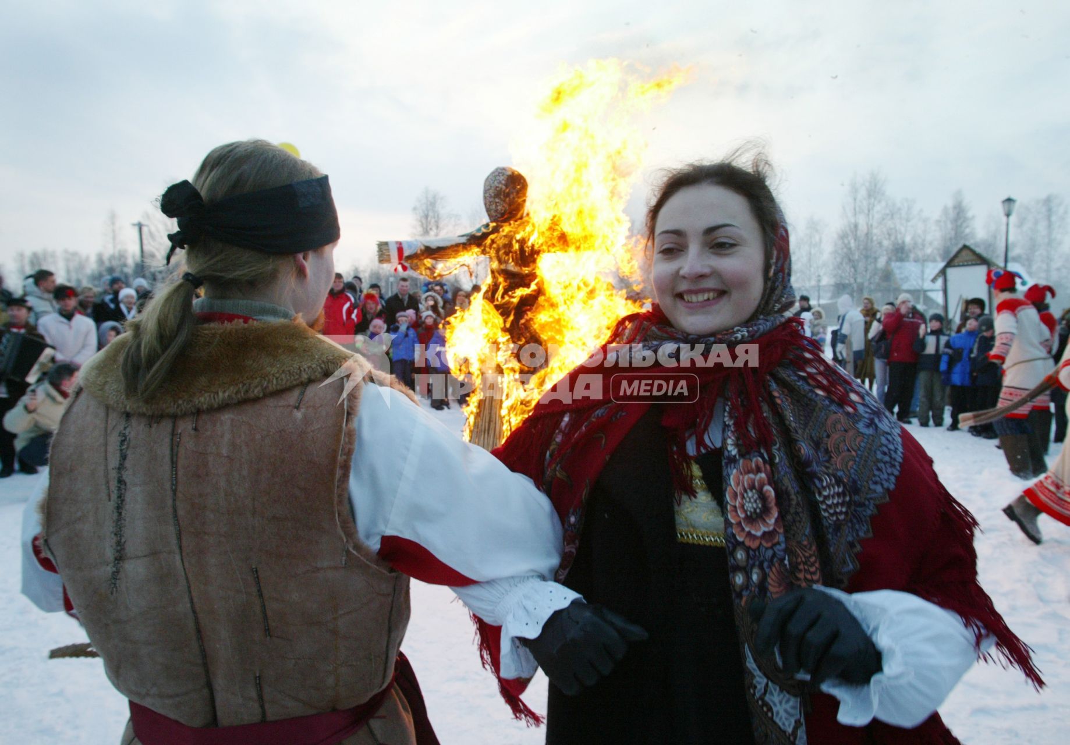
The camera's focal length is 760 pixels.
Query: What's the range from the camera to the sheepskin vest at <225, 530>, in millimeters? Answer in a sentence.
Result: The distance between the lens and the sheepskin vest at <225, 530> is 884 mm.
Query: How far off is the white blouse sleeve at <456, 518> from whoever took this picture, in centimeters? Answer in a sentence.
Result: Measured from the camera, the white blouse sleeve at <456, 518> is 96.7 cm away.
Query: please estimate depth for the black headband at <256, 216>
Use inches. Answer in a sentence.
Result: Looking through the camera, the black headband at <256, 216> is about 37.9 in away.
